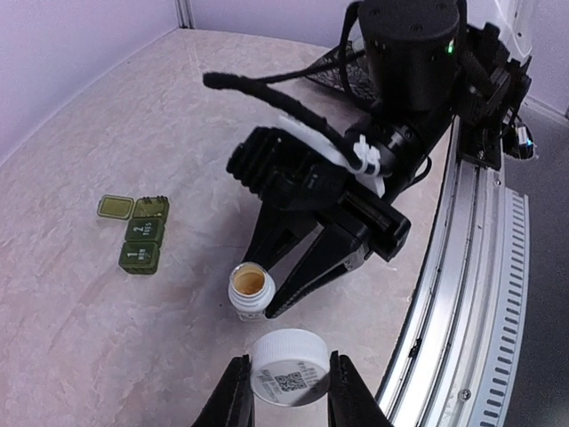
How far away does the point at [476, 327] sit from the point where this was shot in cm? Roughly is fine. around 25 centimetres
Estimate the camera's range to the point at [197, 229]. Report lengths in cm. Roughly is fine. around 33 centimetres
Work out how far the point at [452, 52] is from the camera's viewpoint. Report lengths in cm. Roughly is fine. around 14 centimetres
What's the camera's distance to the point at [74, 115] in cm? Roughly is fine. around 50 centimetres
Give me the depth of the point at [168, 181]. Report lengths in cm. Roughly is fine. around 38 centimetres
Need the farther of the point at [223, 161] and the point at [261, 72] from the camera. the point at [261, 72]
